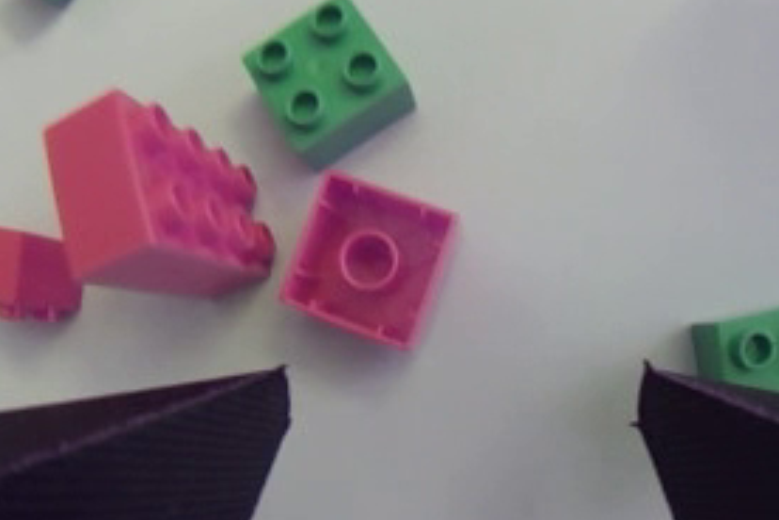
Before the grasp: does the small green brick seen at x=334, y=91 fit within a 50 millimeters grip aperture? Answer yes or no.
Yes.
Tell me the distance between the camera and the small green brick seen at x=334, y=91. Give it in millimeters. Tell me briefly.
Somewhere near 148 millimeters.
